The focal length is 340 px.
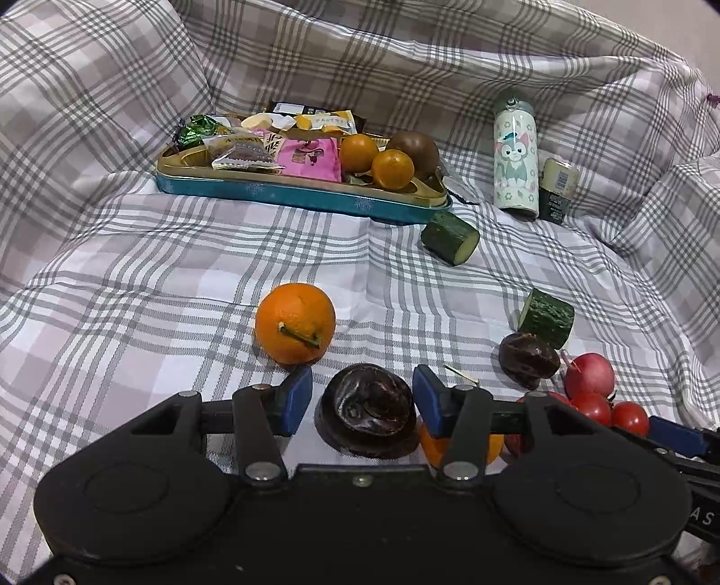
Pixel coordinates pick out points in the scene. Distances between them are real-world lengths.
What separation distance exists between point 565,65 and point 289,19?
0.378 m

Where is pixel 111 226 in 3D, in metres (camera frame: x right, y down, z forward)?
(-0.210, -0.056, 0.217)

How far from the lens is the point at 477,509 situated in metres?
0.049

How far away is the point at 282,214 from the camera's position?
277mm

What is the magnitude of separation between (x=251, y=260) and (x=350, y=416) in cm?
14.1

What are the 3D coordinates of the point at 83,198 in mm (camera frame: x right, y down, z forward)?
(-256, -87, 217)

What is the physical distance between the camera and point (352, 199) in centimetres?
28.9

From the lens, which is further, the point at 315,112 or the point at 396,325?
the point at 315,112

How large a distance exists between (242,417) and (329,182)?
23.9 centimetres

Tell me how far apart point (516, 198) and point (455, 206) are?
0.109 metres

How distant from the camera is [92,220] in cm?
22.0

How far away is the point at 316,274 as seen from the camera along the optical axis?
0.223m

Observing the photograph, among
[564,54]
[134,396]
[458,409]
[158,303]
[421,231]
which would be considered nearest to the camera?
[458,409]

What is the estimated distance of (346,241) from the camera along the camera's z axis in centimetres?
26.4

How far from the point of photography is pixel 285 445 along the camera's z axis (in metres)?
0.137

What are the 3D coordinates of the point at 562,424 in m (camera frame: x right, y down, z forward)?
(0.056, 0.036, 0.077)

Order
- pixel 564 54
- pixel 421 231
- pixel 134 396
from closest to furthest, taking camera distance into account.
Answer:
pixel 134 396
pixel 421 231
pixel 564 54

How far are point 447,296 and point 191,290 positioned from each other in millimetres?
178

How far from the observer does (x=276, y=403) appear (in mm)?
101

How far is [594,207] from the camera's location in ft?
1.427

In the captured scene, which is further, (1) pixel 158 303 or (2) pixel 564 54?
(2) pixel 564 54

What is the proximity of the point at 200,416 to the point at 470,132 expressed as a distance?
1.662 ft
